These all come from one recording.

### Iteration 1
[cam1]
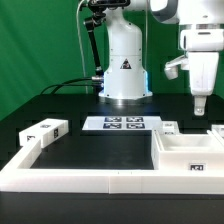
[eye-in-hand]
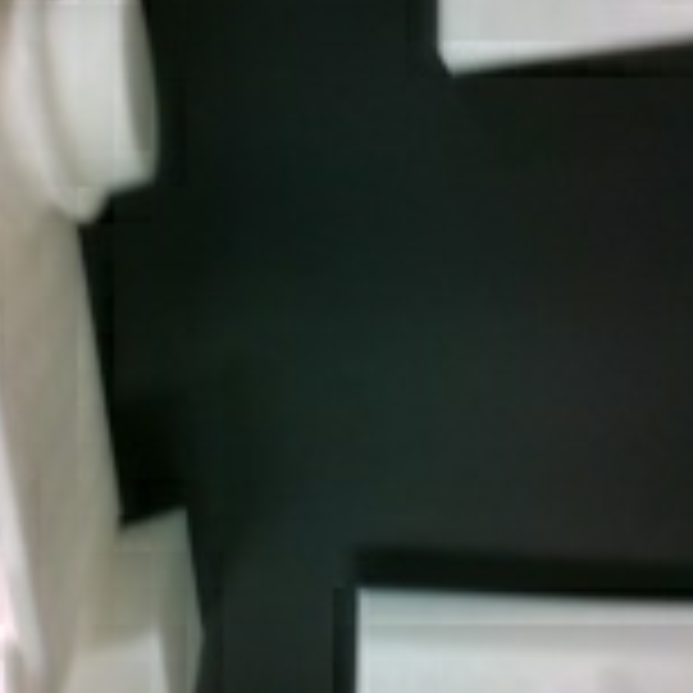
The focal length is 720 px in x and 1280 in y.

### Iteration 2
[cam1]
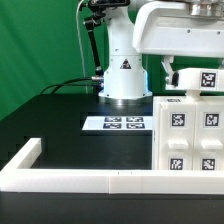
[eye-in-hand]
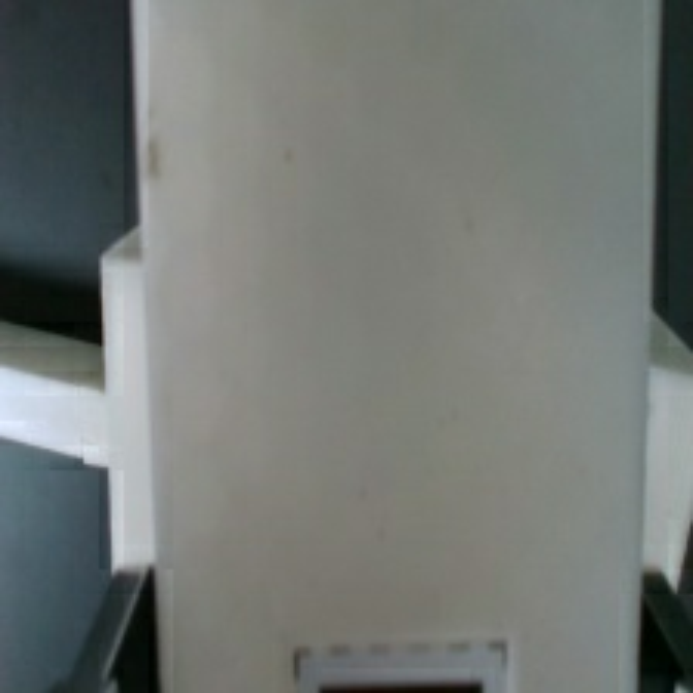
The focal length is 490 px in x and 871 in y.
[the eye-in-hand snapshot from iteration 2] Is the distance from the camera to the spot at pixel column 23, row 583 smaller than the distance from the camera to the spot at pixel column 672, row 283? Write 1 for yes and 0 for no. 0
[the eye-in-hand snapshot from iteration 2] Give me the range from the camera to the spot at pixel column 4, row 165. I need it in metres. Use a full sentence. The distance from the camera to the spot at pixel column 4, row 165 comes out to 0.234 m.
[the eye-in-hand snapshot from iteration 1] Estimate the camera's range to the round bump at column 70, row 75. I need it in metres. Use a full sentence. The round bump at column 70, row 75 appears at a camera distance of 0.108 m.
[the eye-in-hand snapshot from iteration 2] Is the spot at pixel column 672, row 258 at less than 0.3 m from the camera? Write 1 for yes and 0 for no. 1
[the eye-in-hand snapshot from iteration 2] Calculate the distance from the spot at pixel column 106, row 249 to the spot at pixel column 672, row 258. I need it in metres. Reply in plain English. Straight-line distance, the spot at pixel column 106, row 249 to the spot at pixel column 672, row 258: 0.266 m.
